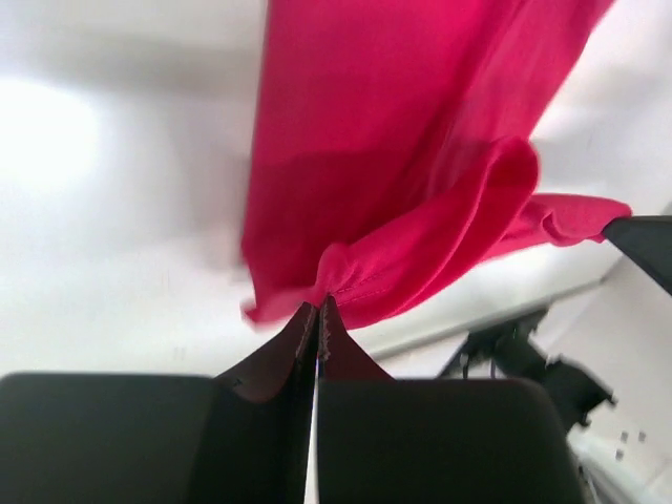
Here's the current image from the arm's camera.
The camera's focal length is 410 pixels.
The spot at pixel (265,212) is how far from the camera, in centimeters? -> 21.8 cm
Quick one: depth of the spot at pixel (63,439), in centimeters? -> 3.1 cm
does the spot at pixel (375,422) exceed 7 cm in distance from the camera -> no
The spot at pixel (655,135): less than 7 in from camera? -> no
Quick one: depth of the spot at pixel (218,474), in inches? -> 1.4 in
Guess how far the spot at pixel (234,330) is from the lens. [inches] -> 11.0 in
